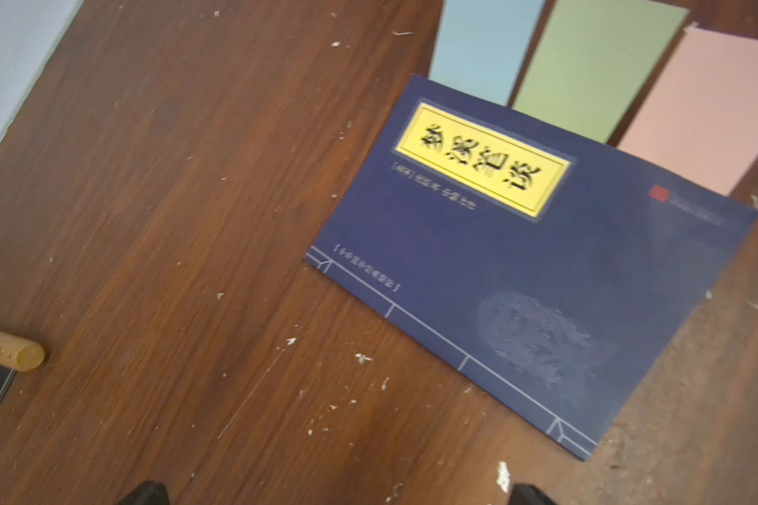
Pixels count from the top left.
Which way should I jog the tool to line it up with the green note at pixel (608, 33), left or right?
Answer: right
Estimate the sideways and vertical offset of the pink note at pixel (731, 86) from the gripper's line of sight. Report lengths in inches. Just the number. Positive means right and up.
Answer: [+8.1, +3.7]
fingertips to the pink note at pixel (731, 86), forward component along the gripper's pointing direction only in inches? Just the number.
Answer: 5.6
